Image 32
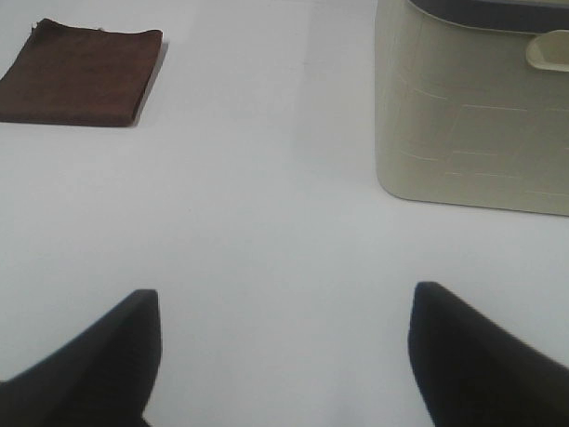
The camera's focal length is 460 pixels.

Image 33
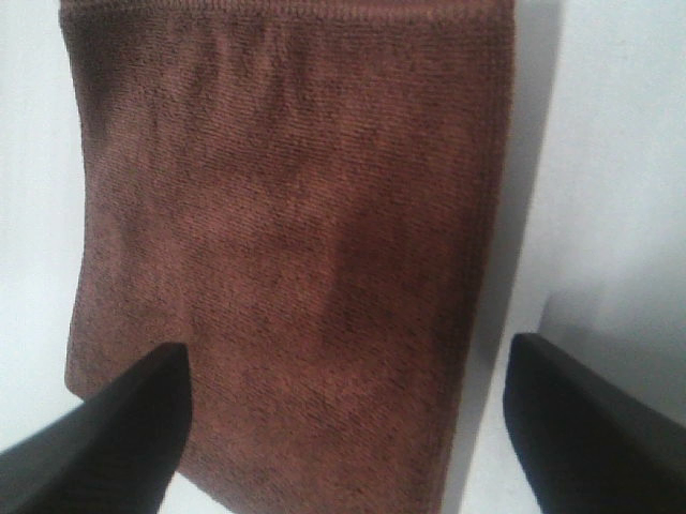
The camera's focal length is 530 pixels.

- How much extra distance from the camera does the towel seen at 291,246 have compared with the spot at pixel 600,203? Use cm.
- Estimated 4.5 centimeters.
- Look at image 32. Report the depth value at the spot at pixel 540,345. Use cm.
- I'd estimate 37.5 centimeters.
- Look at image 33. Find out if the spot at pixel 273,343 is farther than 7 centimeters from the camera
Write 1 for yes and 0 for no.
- 1
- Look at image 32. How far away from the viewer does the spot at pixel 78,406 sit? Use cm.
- Somewhere near 7.5 centimeters.
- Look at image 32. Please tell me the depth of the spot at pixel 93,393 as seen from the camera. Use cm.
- It's about 8.1 centimeters away.
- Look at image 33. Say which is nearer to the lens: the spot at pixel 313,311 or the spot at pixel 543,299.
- the spot at pixel 543,299
